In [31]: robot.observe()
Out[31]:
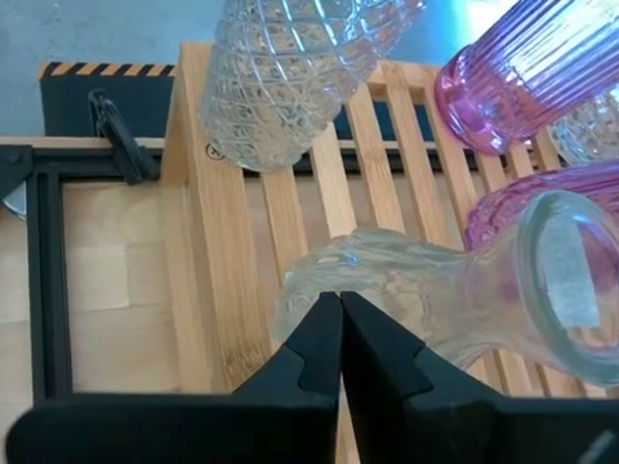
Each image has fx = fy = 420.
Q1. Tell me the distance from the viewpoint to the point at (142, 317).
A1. 30 cm

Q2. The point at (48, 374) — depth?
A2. 27 cm

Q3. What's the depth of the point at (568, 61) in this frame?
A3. 20 cm

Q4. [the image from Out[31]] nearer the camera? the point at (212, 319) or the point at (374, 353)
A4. The point at (374, 353)

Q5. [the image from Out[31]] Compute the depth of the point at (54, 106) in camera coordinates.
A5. 115 cm

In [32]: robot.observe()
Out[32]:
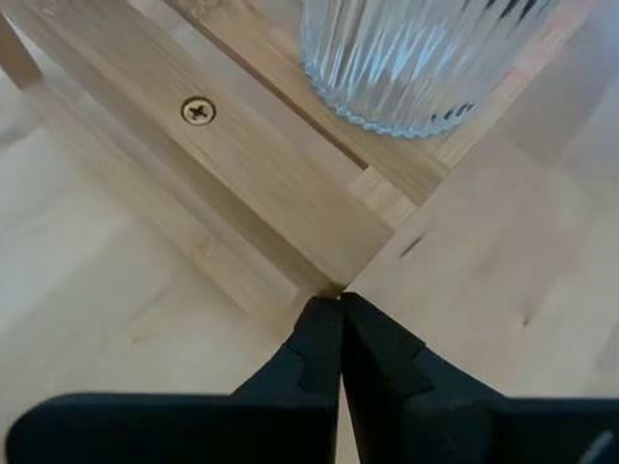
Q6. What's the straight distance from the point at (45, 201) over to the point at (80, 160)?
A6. 3 cm

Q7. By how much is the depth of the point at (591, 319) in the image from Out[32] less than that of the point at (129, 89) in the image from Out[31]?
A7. 93 cm

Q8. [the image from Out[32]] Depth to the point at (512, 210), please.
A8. 31 cm

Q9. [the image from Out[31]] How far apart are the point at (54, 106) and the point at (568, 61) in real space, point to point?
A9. 129 cm

